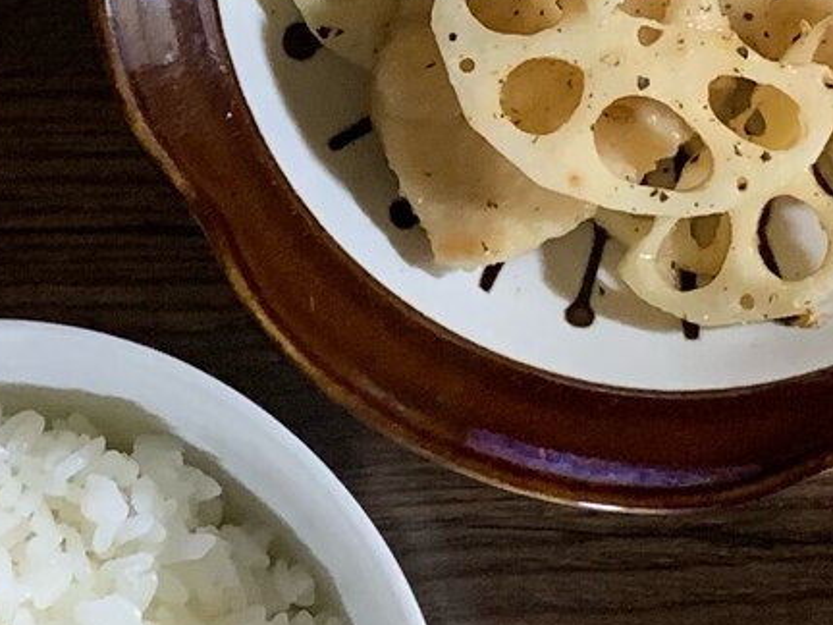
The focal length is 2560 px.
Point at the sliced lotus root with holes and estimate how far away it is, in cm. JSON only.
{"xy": [637, 108], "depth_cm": 42.4}
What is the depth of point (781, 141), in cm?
42.1
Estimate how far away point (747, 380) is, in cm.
42.9
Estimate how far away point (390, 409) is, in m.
0.417
